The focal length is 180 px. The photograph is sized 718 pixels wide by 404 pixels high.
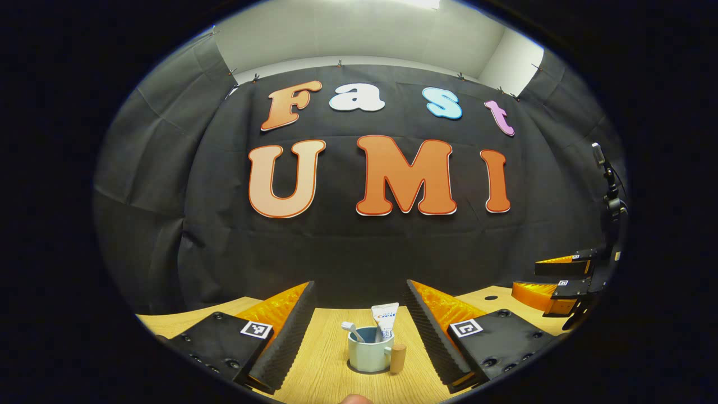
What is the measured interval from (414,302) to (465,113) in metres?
0.992

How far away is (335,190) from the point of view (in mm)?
571

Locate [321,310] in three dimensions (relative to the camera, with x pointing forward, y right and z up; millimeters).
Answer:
(518, -134, -412)

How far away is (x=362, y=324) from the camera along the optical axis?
0.427m

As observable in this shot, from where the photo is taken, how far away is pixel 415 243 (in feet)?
1.870

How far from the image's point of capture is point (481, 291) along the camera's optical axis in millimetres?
552

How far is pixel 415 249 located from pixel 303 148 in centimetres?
55.3

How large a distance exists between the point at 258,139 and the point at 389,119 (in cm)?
53.2

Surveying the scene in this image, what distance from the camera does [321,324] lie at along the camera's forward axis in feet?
1.371

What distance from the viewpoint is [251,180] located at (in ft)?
1.809

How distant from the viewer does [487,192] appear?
2.016 feet

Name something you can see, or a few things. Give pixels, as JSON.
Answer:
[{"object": "pale blue cup", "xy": [367, 354]}, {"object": "toothpaste tube", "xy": [385, 318]}, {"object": "wooden desktop", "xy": [325, 370]}, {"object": "wooden handle", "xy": [397, 358]}, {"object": "white toothbrush", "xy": [350, 329]}]

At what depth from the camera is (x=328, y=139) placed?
598 millimetres

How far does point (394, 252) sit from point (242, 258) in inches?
21.03

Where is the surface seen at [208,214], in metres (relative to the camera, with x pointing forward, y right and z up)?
(0.483, -0.553, -0.034)

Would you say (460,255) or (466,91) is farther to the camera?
(466,91)

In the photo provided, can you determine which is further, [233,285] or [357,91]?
[357,91]
